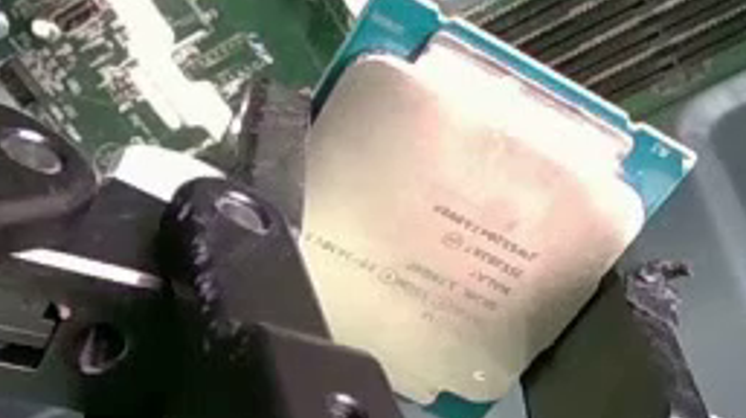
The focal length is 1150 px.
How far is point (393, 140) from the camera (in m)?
0.140
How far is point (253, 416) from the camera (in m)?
0.086
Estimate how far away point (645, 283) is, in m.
0.149
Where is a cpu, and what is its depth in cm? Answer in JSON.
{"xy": [462, 219], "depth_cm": 14.3}
